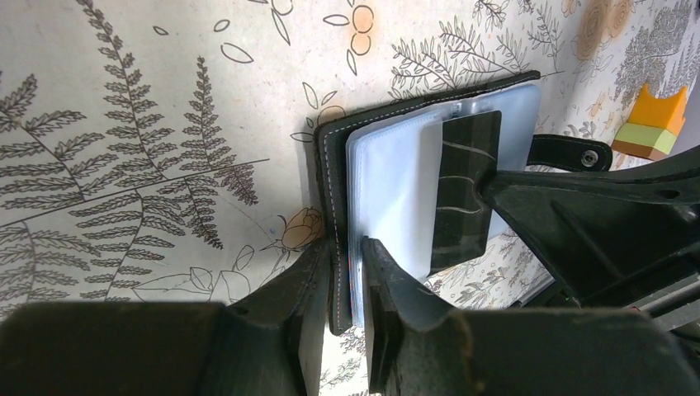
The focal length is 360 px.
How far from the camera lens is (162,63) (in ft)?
0.303

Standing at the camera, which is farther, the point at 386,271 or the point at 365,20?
the point at 365,20

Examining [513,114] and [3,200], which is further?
[513,114]

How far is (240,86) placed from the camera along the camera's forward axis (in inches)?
4.22

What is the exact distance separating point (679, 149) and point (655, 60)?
245 mm

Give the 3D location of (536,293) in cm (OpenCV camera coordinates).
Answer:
(19.5, 9.6, 37.0)

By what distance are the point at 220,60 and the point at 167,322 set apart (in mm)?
89

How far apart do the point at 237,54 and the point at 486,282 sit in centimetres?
24.7

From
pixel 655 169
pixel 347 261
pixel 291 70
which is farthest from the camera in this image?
pixel 655 169

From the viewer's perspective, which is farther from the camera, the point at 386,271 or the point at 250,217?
the point at 250,217

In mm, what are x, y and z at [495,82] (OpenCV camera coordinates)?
(75, -62, 185)

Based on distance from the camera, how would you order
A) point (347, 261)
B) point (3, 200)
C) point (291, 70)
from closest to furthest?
1. point (3, 200)
2. point (291, 70)
3. point (347, 261)

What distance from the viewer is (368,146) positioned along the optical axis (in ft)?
0.443

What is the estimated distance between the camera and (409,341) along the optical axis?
0.046m

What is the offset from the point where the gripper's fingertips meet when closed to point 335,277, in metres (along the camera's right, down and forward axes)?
(-0.005, 0.015, 0.009)

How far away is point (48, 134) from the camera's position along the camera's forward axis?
83mm

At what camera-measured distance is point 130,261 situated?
0.106 metres

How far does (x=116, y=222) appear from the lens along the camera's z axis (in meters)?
0.100

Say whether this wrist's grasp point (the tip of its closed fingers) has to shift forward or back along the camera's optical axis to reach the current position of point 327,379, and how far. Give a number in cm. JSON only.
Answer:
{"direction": "forward", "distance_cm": 4.2}

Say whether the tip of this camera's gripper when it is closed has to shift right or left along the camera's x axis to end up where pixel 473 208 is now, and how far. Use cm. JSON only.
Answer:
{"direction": "right", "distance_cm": 6.9}

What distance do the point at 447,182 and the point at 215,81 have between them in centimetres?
11.7

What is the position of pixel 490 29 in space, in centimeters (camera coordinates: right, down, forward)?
(6.7, -8.3, 16.9)

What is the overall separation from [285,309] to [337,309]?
3.93 inches

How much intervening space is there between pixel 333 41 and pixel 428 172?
0.073 m

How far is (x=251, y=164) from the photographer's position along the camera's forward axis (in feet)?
0.388

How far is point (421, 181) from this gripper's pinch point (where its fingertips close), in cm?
4.6

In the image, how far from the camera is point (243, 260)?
0.130 m
